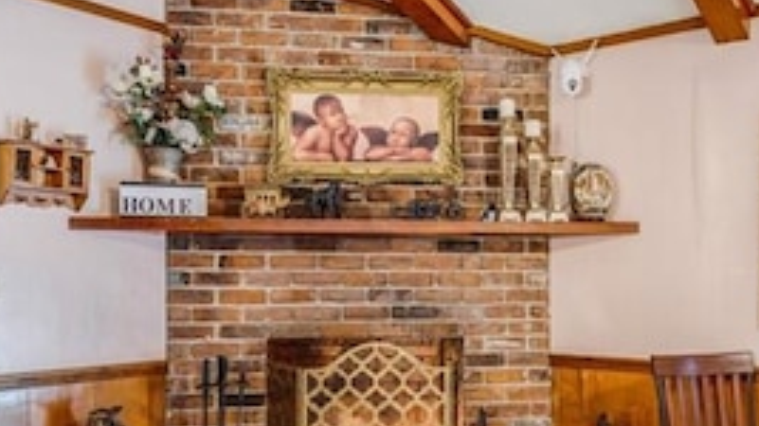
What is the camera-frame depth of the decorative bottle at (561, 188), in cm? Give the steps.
Opposite edges: (560, 155), (559, 222)
Actual size parallel to the image plane ≈ 32.5 cm
Size in pixels = √((560 − 559)² + (222 − 155)²) = 67 px
Focal length ≈ 770 px
Distance from the camera = focal length × actual size ÷ size in pixels = 770 × 32.5 ÷ 67 = 373.5 cm
